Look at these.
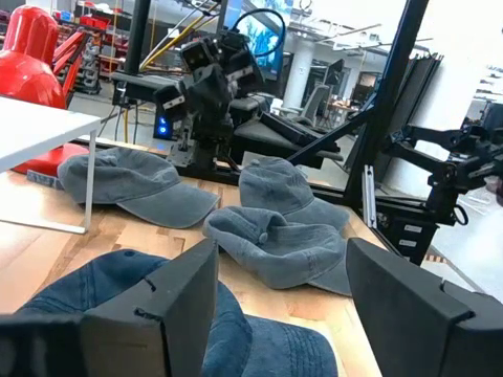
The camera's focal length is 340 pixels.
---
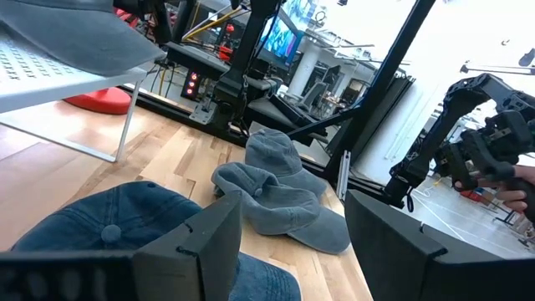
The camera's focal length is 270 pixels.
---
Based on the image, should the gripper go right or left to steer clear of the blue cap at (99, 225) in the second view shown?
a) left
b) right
b
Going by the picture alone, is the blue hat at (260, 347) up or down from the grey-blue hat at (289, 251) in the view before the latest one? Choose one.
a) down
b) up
a
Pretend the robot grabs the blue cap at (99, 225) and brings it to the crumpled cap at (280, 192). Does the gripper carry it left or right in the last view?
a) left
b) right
b
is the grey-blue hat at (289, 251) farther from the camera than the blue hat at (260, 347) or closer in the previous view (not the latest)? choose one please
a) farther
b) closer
a
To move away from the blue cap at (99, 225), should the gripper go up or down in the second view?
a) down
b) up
b
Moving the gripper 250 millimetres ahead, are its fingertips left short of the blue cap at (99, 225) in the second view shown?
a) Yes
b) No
b
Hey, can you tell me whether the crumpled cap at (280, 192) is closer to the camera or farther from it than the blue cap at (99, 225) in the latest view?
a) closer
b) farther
b
